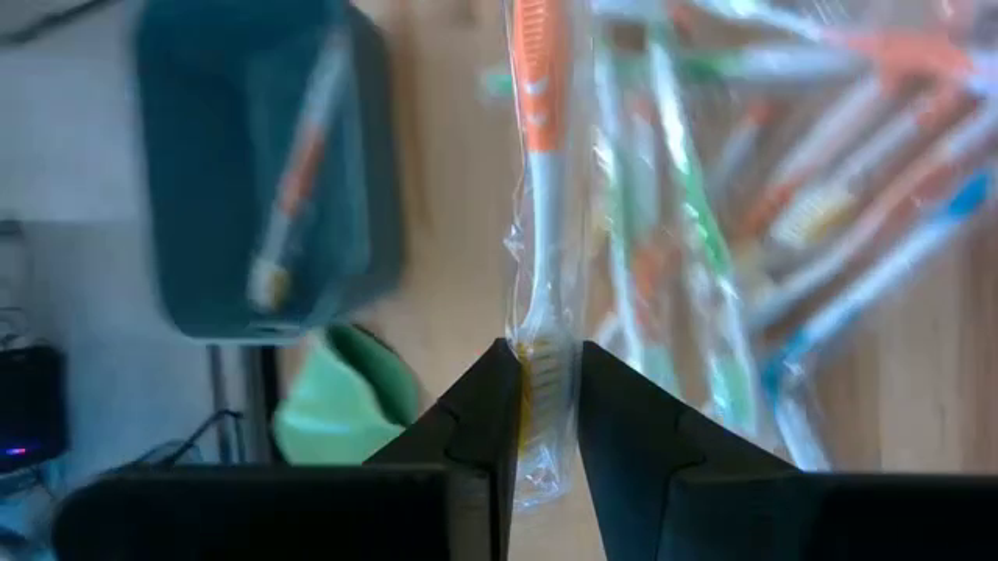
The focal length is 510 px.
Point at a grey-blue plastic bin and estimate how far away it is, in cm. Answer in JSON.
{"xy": [226, 52], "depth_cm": 32.7}
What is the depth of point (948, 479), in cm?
3.5
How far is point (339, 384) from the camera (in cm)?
31.8
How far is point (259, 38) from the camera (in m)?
0.322
